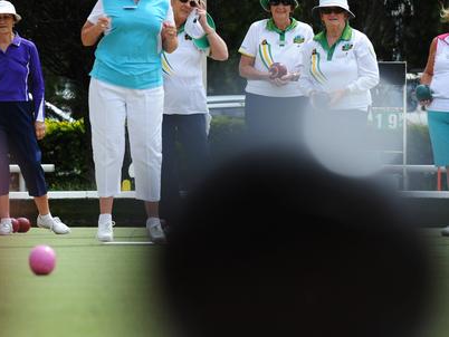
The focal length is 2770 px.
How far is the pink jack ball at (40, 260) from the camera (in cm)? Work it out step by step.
Edges: (42, 245), (42, 275)
Real span ≈ 15.9 cm
Span in pixels = 275 - 245 = 30 px
Distance from the camera = focal length × real span / span in pixels = 2770 × 15.9 / 30 = 1468.1 cm
